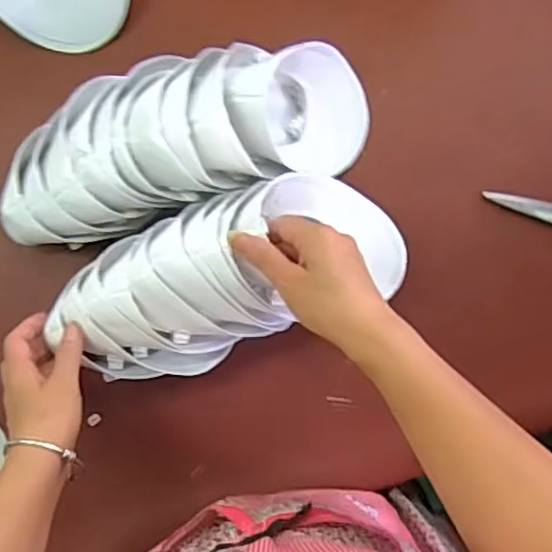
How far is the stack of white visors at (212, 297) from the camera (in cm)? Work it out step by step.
Edge pixels: (53, 346), (386, 213)
Real size ≈ 31.3 cm
Apparent size = √((386 − 53)² + (346 − 213)²) = 359 px
Focal length ≈ 640 px
Depth = focal length × real size ÷ apparent size = 640 × 31.3 ÷ 359 = 55.8 cm
